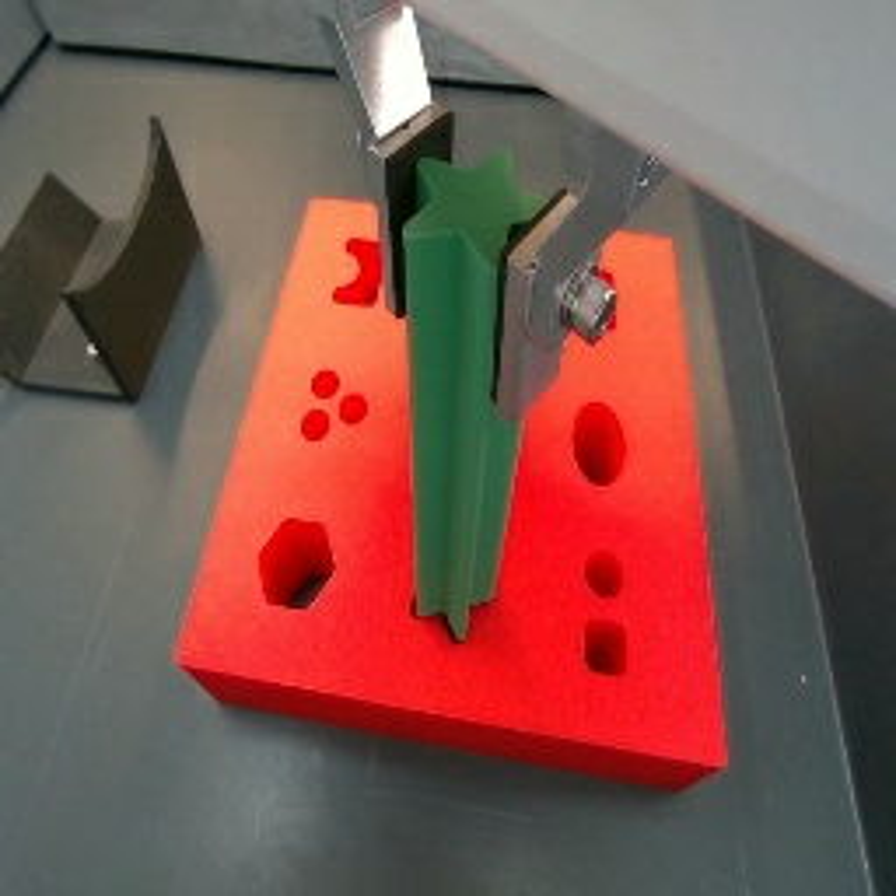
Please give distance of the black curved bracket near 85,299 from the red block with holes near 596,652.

29.8 cm

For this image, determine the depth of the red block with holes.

25.2 cm

